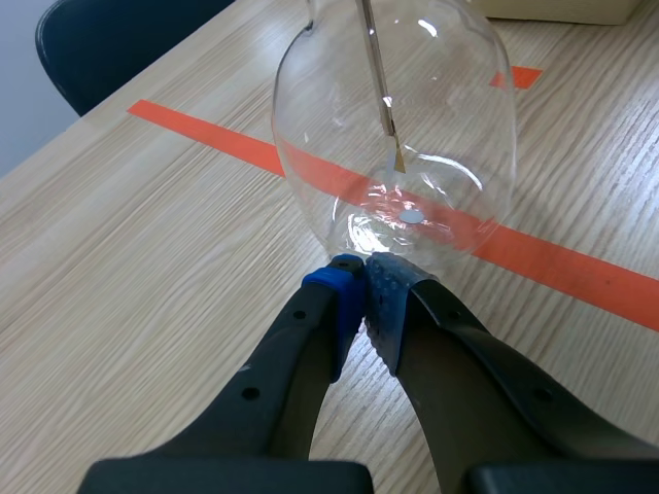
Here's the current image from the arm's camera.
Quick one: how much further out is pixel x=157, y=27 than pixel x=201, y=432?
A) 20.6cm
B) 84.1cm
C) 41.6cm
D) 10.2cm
C) 41.6cm
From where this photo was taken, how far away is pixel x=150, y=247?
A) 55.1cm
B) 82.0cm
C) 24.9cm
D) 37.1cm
C) 24.9cm
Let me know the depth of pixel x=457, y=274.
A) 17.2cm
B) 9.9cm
A) 17.2cm
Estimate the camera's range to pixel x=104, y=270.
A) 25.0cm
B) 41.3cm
A) 25.0cm
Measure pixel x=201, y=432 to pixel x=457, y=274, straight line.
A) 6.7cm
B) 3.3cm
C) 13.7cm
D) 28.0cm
C) 13.7cm
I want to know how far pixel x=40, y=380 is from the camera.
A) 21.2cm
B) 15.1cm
A) 21.2cm
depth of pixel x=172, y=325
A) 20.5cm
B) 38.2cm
A) 20.5cm
